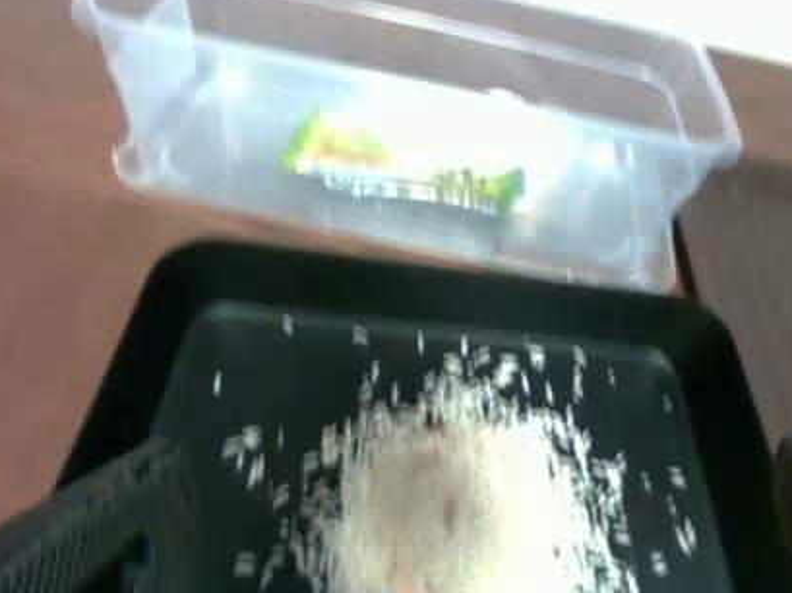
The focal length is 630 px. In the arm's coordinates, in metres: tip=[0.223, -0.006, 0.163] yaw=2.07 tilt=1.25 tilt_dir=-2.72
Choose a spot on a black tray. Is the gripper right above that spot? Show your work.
Black tray: at (227, 289)
Going straight down, the gripper lands: below the picture
Error right in the picture ≈ -0.085 m
Error up in the picture ≈ 0.149 m
Picture right, in the arm's axes = (cos(yaw), sin(yaw)) = (cos(2.07), sin(2.07)) = (-0.479, 0.878)
Picture up, in the arm's axes = (-sin(yaw), cos(yaw)) = (-0.878, -0.479)
Move = error right × picture right + error up × picture up = -0.085 × (-0.479, 0.878) + 0.149 × (-0.878, -0.479) = (-0.090, -0.146) m
Target = tip + move = (0.223, -0.006) + (-0.090, -0.146) = (0.133, -0.152) m
Distance to move = √((-0.090)² + (-0.146)²) = 0.172 m
Lined up (within 0.02 m)? 0.172 ≥ 0.02, so no
